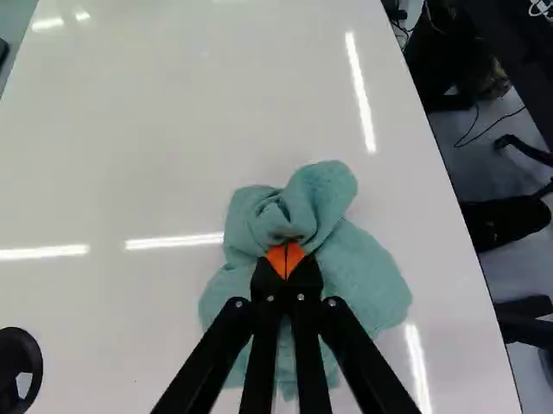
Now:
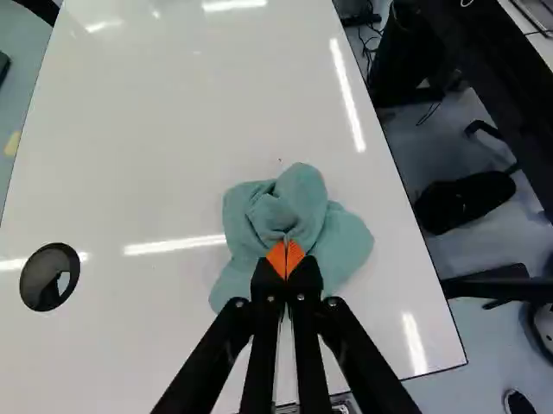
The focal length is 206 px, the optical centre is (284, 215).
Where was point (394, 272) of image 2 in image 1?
[465, 402]
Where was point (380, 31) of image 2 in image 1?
[408, 30]
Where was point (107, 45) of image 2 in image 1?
[89, 46]
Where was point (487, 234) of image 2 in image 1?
[511, 260]
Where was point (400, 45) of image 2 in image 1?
[433, 47]
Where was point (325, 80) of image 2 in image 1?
[373, 108]
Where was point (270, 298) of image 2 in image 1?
on the gripper
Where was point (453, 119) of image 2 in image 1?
[481, 131]
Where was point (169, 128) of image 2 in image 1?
[163, 170]
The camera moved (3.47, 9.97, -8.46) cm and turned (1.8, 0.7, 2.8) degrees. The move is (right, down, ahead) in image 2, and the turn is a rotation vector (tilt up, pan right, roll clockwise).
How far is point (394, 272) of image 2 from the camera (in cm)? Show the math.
Same point in image 1: (465, 402)
Lens distortion: too large to triangulate
Depth by eye ≈ 26.3 cm
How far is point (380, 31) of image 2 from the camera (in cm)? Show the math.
Same point in image 1: (408, 30)
Lens distortion: too large to triangulate
Depth by eye ≈ 147.3 cm
